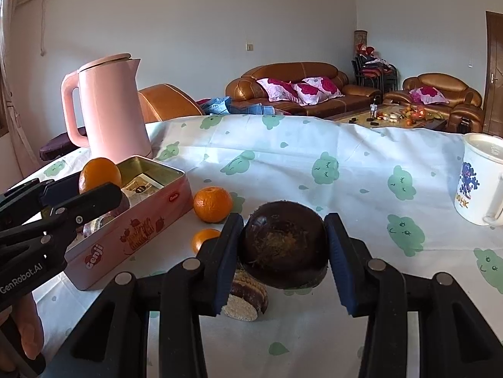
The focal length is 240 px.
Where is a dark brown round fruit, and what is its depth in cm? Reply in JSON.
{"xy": [282, 241], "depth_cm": 9.8}
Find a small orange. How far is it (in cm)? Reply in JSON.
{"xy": [212, 201], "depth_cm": 25.4}
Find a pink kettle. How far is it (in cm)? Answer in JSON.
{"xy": [114, 121], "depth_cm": 35.4}
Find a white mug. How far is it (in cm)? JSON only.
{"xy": [482, 175], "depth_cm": 19.8}
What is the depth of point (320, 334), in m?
0.135
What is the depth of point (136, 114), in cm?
39.7
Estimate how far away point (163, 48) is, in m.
2.114
